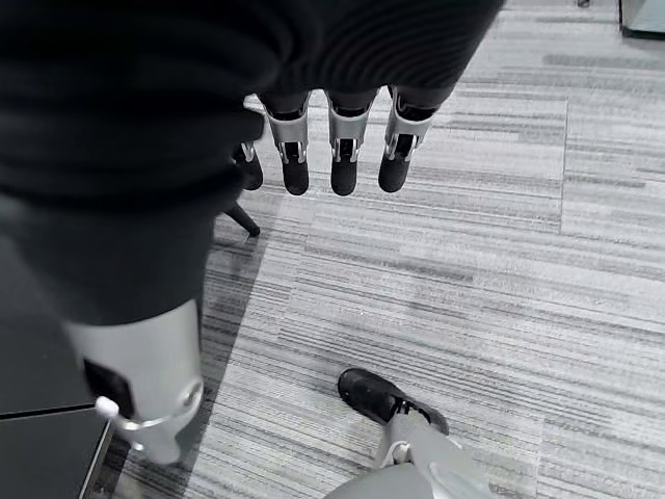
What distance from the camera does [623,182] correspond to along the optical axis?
584 millimetres

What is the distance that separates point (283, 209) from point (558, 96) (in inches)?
23.89

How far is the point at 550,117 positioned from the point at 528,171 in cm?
12.9

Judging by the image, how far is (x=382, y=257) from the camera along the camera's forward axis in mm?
635

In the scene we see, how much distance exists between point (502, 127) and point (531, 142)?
0.064 m

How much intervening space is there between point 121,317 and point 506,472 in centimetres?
61.0

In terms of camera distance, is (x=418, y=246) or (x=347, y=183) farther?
(x=418, y=246)

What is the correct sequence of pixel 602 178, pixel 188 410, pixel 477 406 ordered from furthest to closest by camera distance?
pixel 602 178 > pixel 477 406 > pixel 188 410

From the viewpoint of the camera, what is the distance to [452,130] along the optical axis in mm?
689

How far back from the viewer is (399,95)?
0.100m

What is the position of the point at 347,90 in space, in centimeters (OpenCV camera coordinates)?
(0.8, -4.3, 8.3)

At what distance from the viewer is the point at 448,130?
691 millimetres

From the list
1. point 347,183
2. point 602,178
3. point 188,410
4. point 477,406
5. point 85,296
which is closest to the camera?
point 85,296

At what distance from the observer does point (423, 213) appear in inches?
25.41

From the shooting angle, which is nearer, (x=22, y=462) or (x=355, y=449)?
(x=22, y=462)

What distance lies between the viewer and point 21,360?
28.9 cm

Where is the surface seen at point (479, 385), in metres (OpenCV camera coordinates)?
(0.264, 0.197, 0.532)

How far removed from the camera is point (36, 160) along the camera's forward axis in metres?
0.050

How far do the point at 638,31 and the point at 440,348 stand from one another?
801mm

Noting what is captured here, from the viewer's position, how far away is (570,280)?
55.2cm

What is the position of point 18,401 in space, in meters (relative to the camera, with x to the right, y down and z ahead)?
(-0.268, 0.124, 0.291)

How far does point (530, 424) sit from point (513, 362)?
9.2cm

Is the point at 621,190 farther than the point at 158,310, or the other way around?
the point at 621,190
